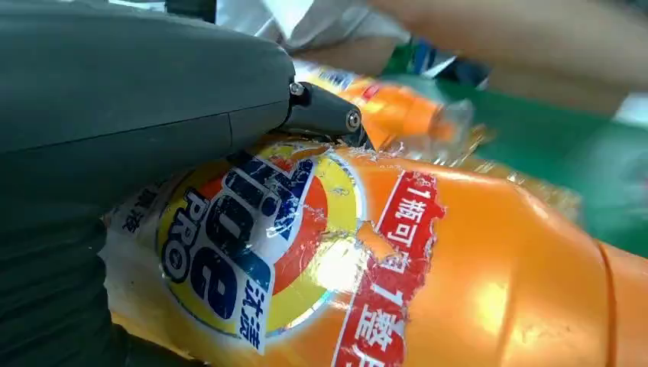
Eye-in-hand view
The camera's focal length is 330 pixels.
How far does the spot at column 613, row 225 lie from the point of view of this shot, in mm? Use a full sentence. The distance between the lens and the spot at column 613, row 225 is 284mm.
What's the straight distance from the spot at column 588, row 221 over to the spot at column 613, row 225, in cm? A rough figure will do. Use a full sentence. A straight line from the spot at column 588, row 221 to the spot at column 613, row 225 would be 2cm long.
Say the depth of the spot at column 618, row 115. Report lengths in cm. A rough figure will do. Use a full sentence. Looking through the camera, the spot at column 618, row 115 is about 50cm away.
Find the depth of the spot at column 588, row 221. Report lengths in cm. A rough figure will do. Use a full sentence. The spot at column 588, row 221 sits 29cm from the camera.
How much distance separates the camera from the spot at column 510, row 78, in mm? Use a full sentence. The depth of the spot at column 510, row 78 is 550mm.
